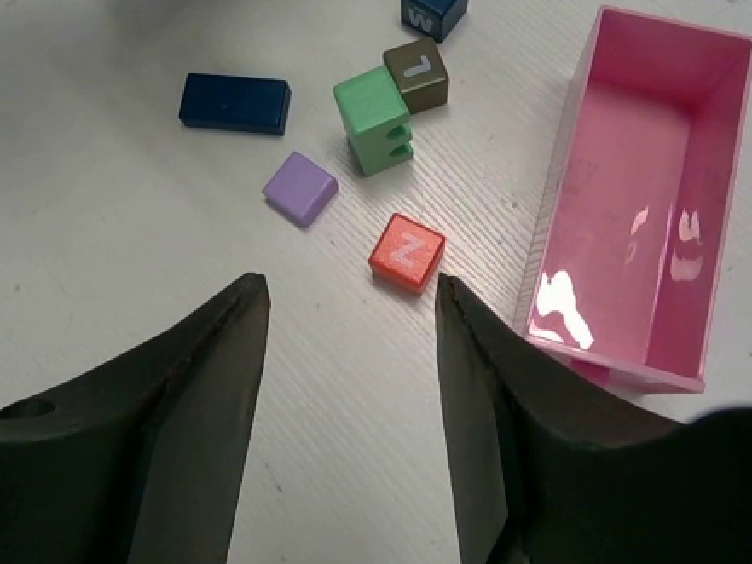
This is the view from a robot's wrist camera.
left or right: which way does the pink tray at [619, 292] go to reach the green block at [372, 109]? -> left
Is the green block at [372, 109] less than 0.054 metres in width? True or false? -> true
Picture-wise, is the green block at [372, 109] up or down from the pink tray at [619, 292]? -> up
